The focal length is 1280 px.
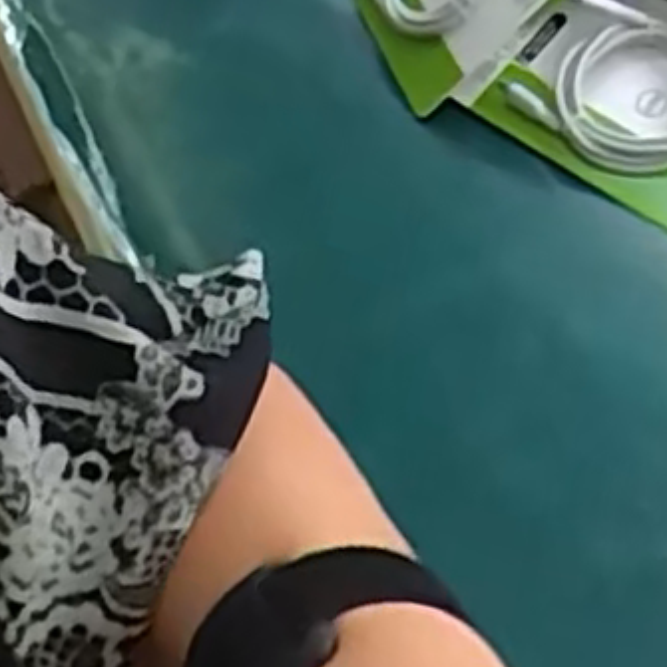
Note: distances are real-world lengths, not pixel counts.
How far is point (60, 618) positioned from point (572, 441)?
0.23 m

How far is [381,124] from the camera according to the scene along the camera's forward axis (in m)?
0.62

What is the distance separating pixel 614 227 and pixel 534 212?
0.122 feet

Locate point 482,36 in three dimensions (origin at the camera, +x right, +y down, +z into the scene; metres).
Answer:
(0.073, -0.145, 0.615)

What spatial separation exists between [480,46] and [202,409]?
35.1 cm

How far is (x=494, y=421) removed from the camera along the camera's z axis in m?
0.51

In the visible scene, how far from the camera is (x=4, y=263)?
0.31 m

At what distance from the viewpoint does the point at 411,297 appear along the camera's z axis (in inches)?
22.78

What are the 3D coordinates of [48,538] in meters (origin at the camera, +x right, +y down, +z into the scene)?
(-0.065, 0.046, 0.312)

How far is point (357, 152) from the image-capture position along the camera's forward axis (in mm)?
624

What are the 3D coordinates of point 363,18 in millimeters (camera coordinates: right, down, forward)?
(15, -166, 666)

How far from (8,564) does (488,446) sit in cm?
23.5

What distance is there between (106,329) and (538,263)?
289 mm

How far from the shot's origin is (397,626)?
0.924 feet

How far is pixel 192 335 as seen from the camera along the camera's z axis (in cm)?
34.4

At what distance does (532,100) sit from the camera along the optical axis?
59.3 cm

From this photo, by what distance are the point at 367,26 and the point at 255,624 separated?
43.5 cm

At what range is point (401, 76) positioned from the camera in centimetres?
63.9
